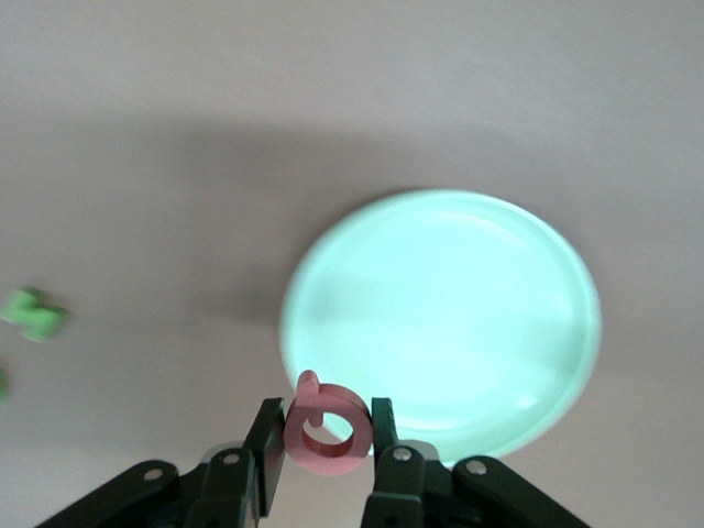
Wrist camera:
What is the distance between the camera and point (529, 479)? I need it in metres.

0.335

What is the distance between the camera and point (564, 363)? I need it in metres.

0.288

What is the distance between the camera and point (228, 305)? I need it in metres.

0.299

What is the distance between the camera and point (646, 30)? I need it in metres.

0.235

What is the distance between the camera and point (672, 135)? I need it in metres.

0.252

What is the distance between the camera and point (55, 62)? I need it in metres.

0.253

